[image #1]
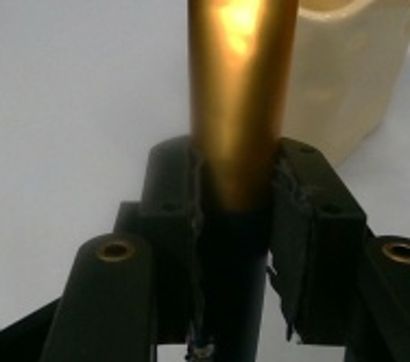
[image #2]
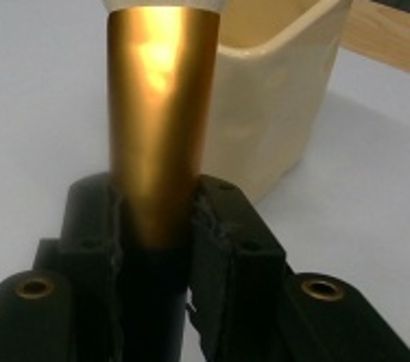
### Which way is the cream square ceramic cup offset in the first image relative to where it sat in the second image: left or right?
right

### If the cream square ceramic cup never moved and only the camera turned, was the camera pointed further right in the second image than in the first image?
yes

